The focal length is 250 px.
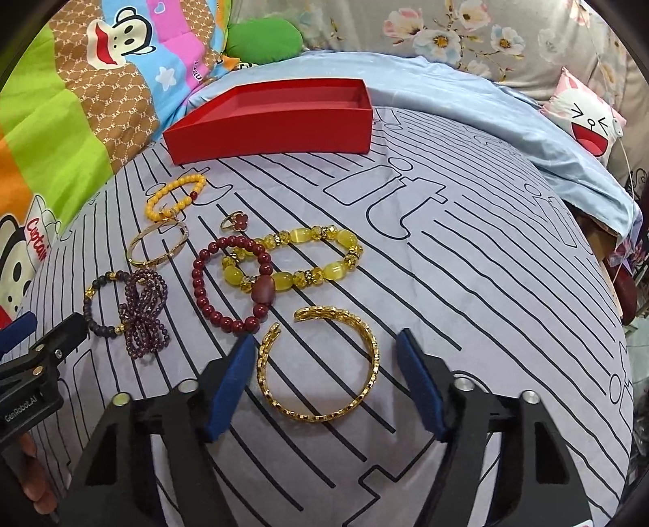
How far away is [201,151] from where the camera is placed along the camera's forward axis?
0.795 feet

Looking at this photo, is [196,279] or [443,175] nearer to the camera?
[196,279]

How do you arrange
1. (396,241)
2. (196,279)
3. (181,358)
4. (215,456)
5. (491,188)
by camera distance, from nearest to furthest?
(215,456)
(181,358)
(196,279)
(396,241)
(491,188)

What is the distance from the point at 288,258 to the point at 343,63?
0.820m

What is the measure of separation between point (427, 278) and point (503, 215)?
12.0 centimetres

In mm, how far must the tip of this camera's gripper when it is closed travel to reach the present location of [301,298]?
29

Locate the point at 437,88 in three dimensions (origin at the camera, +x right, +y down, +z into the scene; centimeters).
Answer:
(25.3, -41.9, 41.5)

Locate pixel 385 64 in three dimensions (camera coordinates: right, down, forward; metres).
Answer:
(0.216, -0.754, 0.658)

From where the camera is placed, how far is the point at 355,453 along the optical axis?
0.292 feet

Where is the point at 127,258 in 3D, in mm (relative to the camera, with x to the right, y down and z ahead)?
(-168, -12, 164)

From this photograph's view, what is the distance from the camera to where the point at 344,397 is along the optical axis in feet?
0.351

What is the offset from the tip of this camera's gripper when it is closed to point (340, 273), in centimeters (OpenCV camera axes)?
(0.8, -3.6, 1.6)

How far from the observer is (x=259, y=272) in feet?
0.455

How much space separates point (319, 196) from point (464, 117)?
1.206ft

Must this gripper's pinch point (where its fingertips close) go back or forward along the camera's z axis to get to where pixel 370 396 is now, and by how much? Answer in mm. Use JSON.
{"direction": "back", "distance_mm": 23}

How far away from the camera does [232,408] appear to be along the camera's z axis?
0.079 meters

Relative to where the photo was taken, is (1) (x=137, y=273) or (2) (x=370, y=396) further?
(1) (x=137, y=273)

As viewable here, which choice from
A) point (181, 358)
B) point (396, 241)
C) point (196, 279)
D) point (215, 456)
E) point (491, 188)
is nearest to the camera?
point (215, 456)

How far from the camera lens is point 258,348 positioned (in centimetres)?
12.2

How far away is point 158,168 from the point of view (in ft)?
0.853

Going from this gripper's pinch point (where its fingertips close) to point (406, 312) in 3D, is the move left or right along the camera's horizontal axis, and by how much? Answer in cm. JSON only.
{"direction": "right", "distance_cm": 4.3}

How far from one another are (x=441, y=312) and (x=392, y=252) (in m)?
0.050

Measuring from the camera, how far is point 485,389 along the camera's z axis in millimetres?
101

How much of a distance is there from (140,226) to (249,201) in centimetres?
11.2

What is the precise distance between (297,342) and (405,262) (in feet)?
0.268

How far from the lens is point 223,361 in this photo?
0.088m

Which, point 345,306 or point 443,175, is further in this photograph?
point 443,175
